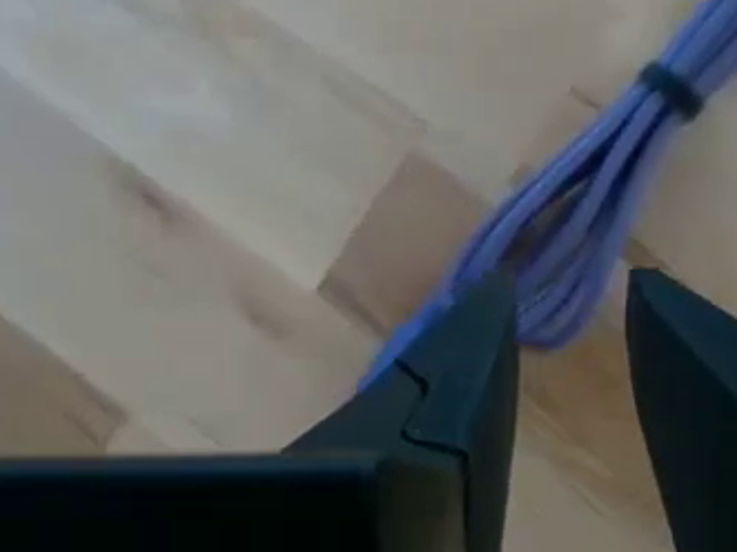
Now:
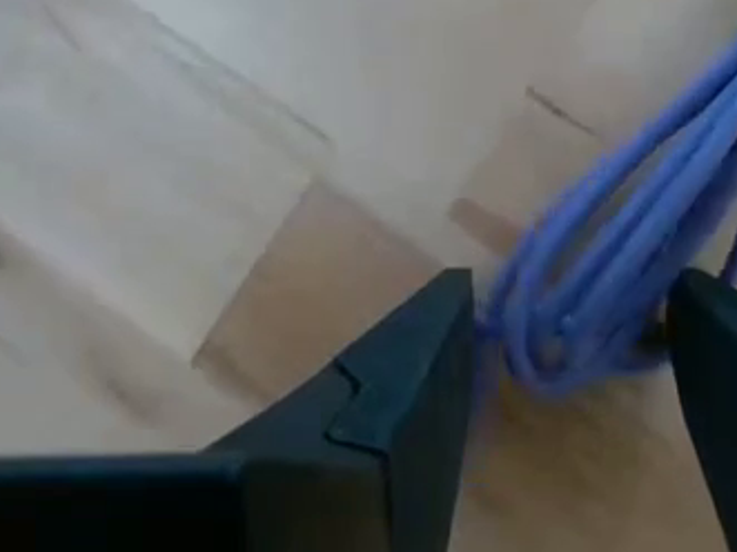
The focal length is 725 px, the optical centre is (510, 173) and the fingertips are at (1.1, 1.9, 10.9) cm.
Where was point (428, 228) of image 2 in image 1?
[494, 188]
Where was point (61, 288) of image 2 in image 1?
[217, 240]
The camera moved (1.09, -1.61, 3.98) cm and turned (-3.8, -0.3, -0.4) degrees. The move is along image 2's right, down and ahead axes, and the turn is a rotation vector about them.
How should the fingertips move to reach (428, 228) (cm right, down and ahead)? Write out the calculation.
In image 1: (494, 188)
Lens distortion: small
With the camera's turn undone = (494, 188) rotated by (3.8, 0.3, 0.4) degrees = (498, 140)
Shift in y = 140 - 228 = -88 px
Pixels from centre = 140 - 173 = -33 px
Depth = (focal length * move down - pixels from centre * move ahead) / shift = (725 * (-1.61) - (-33) * 3.98) / (-88) = (-1167.25 - (-131.34)) / (-88) = -1035.91 / (-88) = 11.8 cm
Right of the camera = (x - centre x) * depth / focal length = (428 - 510) * 11.8 / 725 = -1.3 cm
Down from the camera = (y - centre y) * depth / focal length = (228 - 173) * 11.8 / 725 = 0.9 cm
From the fingertips = (right, down, depth) - fingertips = (-1.3, 0.9, 11.8) - (1.1, 1.9, 10.9) = (-2.4, -1.0, 0.9) cm
Between the fingers? maybe
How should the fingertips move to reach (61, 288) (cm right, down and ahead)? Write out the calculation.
In image 1: (217, 240)
Lens distortion: small
With the camera's turn undone = (217, 240) rotated by (3.8, 0.3, 0.4) degrees = (222, 190)
Shift in x = 222 - 61 = 161 px
Pixels from centre = 222 - 510 = -288 px
Depth = (focal length * move right - pixels from centre * move ahead) / shift = (725 * 1.09 - (-288) * 3.98) / 161 = (790.25 - (-1146.24)) / 161 = 1936.49 / 161 = 12.0 cm
Right of the camera = (x - centre x) * depth / focal length = (61 - 510) * 12.0 / 725 = -7.4 cm
Down from the camera = (y - centre y) * depth / focal length = (288 - 173) * 12.0 / 725 = 1.9 cm
From the fingertips = (right, down, depth) - fingertips = (-7.4, 1.9, 12.0) - (1.1, 1.9, 10.9) = (-8.5, 0.0, 1.1) cm
Between the fingers? no
